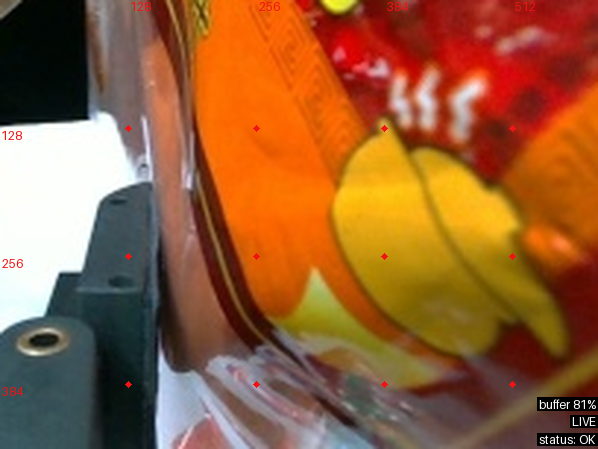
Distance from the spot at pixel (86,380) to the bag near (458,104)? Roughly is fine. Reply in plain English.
A straight line from the bag near (458,104) to the spot at pixel (86,380) would be 46 mm long.

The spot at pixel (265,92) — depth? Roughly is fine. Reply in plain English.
Measured from the camera, the spot at pixel (265,92) is 65 mm away.

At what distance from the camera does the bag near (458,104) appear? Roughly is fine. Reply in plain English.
In this image, the depth of the bag near (458,104) is roughly 47 mm.

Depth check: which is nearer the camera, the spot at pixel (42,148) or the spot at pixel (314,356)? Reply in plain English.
Of the spot at pixel (42,148) and the spot at pixel (314,356), the lower depth value goes to the spot at pixel (314,356).

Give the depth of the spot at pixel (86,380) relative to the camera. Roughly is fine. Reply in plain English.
The spot at pixel (86,380) is at a depth of 66 mm.

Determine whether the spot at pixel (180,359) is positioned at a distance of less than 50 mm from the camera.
no

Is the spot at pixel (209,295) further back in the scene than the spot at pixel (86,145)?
no

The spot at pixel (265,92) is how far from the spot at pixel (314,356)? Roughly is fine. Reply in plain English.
Between the spot at pixel (314,356) and the spot at pixel (265,92), the distance is 27 mm.

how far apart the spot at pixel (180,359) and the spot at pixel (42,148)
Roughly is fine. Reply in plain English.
Measured in 3D, the distance from the spot at pixel (180,359) to the spot at pixel (42,148) is 395 mm.

